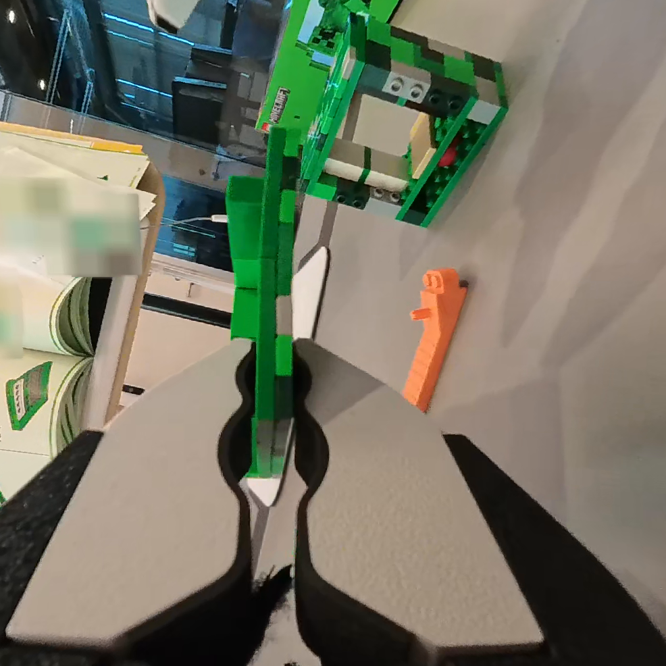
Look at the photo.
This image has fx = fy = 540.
The vector from the whole orange brick separator located at (x=437, y=338) to the flat green lego panel located at (x=262, y=268) has a length of 12.5 cm.
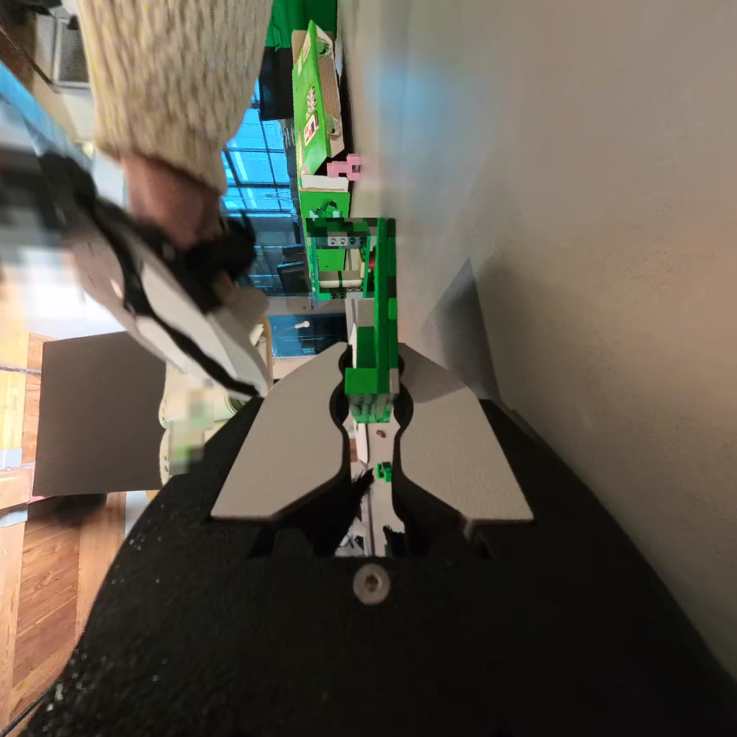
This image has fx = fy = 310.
The vector from the green lego box located at (x=313, y=108) to the spot at (x=409, y=563) has a length of 53.4 cm.
